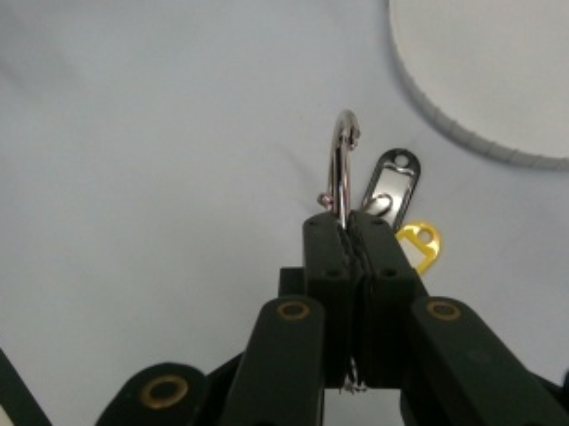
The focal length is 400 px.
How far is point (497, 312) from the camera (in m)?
0.18
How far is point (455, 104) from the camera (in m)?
0.19
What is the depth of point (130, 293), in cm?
22.8
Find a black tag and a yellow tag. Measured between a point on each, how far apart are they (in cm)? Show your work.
Black tag: at (391, 182), depth ≈ 20.3 cm
Yellow tag: at (419, 243), depth ≈ 19.6 cm
Difference across the image ≈ 3.3 cm
Depth difference = 20.3 - 19.6 = 0.7 cm
Total distance = sqrt(difference across the image^2 + depth difference^2) = sqrt(3.3^2 + 0.7^2) = 3.4 cm
